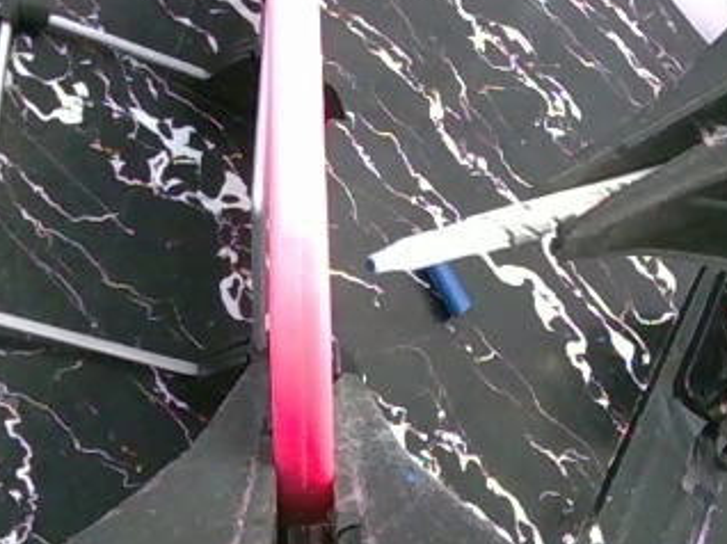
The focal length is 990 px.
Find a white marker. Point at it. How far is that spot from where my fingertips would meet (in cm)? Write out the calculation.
Where the fingertips would meet: pixel (304, 383), depth ~ 14.9 cm
White marker: pixel (529, 220), depth ~ 26.2 cm
Ahead = object depth - fingertip depth = 26.2 - 14.9 = 11.3 cm
Right of the fingertips ~ 5.8 cm
Down from the fingertips ~ -3.0 cm
Straight-line distance = sqrt(ahead**2 + right**2 + down**2) = sqrt(11.3**2 + 5.8**2 + (-3.0)**2) = 13.1 cm
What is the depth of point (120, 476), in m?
0.372
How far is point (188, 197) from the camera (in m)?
0.446
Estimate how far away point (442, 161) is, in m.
0.554
